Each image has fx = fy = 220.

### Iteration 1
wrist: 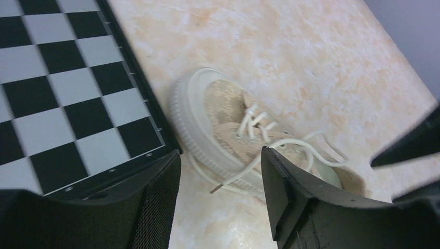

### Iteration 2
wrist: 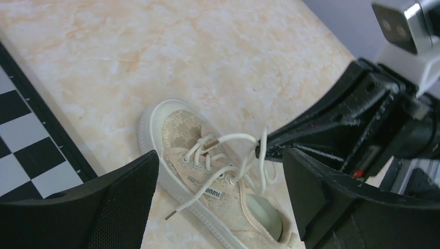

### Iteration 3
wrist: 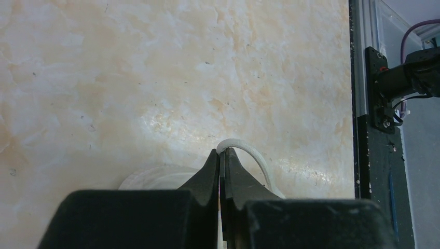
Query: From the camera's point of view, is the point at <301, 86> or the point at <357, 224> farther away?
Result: the point at <301, 86>
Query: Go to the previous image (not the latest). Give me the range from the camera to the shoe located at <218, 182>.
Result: ~25.8 cm
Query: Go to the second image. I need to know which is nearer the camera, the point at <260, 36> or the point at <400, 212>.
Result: the point at <400, 212>
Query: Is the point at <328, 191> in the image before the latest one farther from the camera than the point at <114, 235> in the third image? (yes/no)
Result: yes
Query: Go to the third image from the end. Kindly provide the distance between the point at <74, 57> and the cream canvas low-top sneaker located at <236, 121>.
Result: ~18.2 cm
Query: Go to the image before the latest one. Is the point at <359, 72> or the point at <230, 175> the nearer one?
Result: the point at <359, 72>
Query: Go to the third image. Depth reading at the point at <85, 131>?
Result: ~21.0 cm
